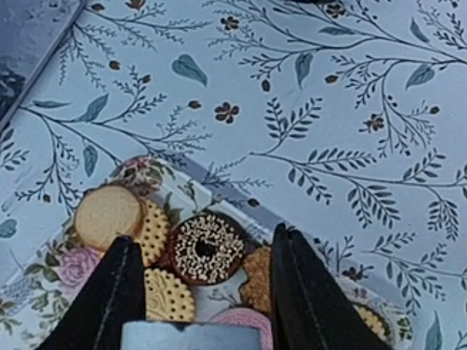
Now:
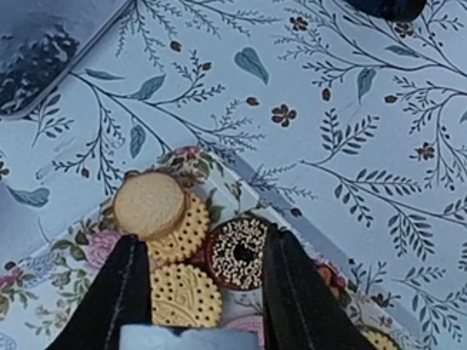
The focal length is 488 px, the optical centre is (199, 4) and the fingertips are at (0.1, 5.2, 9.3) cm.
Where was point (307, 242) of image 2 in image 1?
[266, 228]
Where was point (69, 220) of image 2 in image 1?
[37, 245]
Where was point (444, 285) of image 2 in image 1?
[417, 248]
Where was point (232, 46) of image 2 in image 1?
[168, 56]
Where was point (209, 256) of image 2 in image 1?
[172, 257]
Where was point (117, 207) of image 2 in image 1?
[78, 225]
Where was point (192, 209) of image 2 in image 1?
[149, 215]
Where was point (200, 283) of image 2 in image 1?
[169, 284]
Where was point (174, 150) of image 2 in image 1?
[125, 162]
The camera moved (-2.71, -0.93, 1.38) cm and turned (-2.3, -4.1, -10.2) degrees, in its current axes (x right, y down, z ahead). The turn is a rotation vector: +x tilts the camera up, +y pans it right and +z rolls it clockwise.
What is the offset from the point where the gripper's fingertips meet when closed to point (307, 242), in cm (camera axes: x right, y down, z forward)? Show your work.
Same point in image 1: (266, 228)
Lens distortion: too large to triangulate
Depth by eye ≈ 25.3 cm
Right of the camera ≈ 6.2 cm
Down from the camera ≈ 13.7 cm
From the fingertips = (right, down, depth) − fingertips = (6.2, 13.7, 25.3) − (0.1, 5.2, 9.3) = (6.1, 8.5, 16.0) cm
Between the fingers? no
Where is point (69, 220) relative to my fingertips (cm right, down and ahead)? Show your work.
Same point in image 1: (37, 245)
Lens distortion: too large to triangulate
Depth by eye ≈ 27.1 cm
Right of the camera ≈ -8.0 cm
Down from the camera ≈ 13.2 cm
From the fingertips = (right, down, depth) − fingertips = (-8.0, 13.2, 27.1) − (0.1, 5.2, 9.3) = (-8.1, 8.0, 17.8) cm
Between the fingers? no
